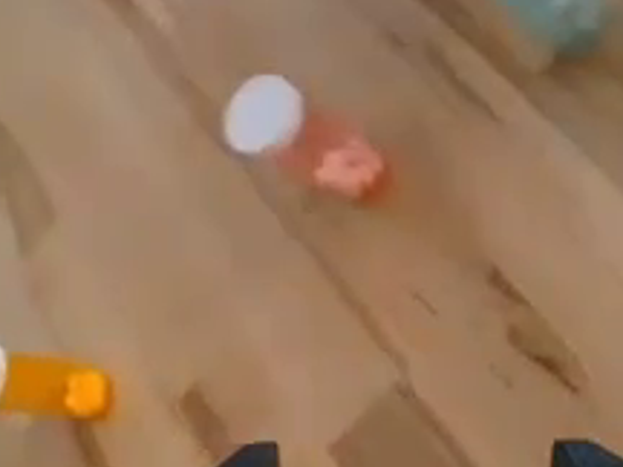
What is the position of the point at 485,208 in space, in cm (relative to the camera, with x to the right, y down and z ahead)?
(5.9, -0.8, 31.5)

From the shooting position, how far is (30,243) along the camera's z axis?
0.459m

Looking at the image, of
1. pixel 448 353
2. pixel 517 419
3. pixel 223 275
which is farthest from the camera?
pixel 223 275

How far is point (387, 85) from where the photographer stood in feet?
1.162

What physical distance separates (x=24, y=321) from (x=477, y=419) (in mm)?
243

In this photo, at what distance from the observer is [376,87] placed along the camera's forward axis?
357 millimetres

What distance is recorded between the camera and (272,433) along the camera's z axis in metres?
0.343

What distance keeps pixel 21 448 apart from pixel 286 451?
0.503 feet

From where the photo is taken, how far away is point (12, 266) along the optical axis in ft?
1.523

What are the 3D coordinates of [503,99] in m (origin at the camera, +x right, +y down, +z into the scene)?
(0.066, -0.045, 0.323)

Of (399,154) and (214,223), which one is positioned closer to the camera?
(399,154)

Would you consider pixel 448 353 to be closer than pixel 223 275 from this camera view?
Yes

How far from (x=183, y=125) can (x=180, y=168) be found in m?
0.020

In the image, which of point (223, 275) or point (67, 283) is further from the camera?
point (67, 283)

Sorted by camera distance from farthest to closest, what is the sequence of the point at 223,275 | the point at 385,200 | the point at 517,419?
the point at 223,275, the point at 385,200, the point at 517,419

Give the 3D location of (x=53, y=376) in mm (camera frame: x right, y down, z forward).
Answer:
(-106, 59, 382)

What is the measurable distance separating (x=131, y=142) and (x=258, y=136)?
0.475ft

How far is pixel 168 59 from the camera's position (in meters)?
0.433

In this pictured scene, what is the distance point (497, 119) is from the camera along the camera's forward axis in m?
0.322

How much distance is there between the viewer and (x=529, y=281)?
299mm

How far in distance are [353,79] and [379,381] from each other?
11.9cm

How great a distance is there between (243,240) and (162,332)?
0.054m

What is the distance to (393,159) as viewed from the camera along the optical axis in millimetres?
344
